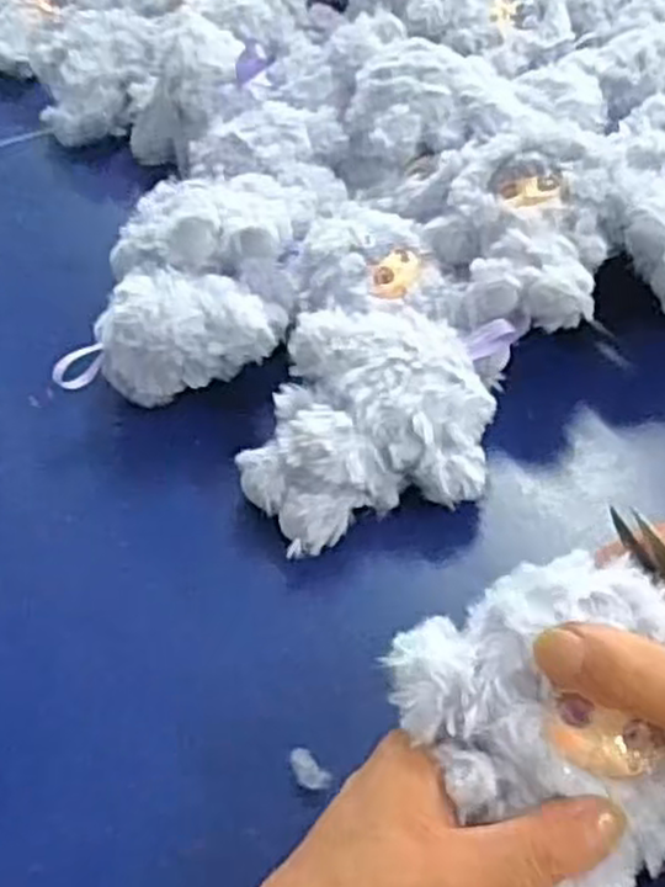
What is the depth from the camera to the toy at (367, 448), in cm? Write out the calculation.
Edges: (235, 459), (486, 459)
Actual span across the line of sight ≈ 12.9 cm
Span in the image = 486 - 235 = 251 px
Focal length ≈ 960 px
Depth = focal length · actual span / span in the image = 960 · 12.9 / 251 = 49.3 cm
